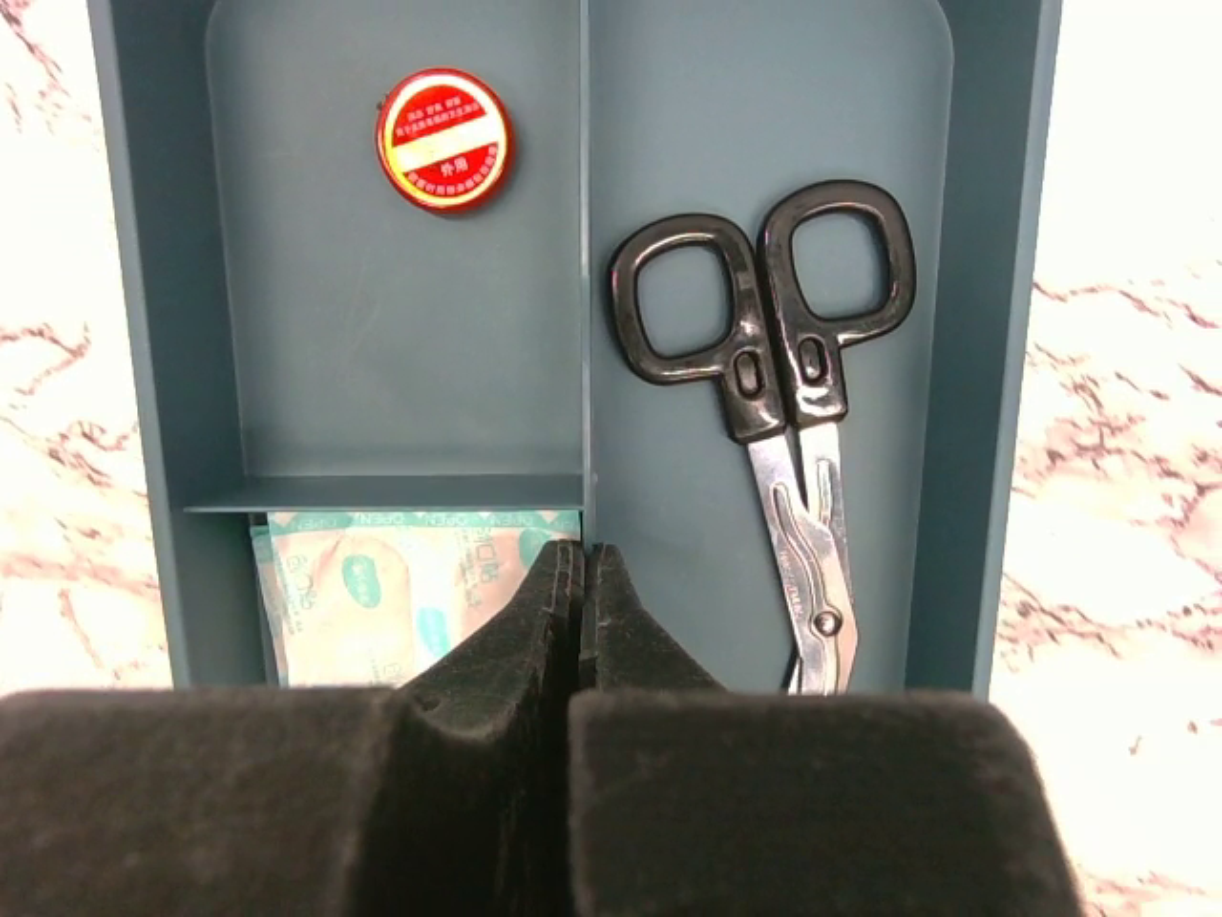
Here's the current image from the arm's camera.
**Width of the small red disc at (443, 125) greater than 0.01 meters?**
yes

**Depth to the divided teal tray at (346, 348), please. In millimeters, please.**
159 millimeters

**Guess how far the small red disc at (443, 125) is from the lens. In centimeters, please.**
14.2 centimeters

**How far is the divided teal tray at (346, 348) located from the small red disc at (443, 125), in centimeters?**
5.0 centimeters

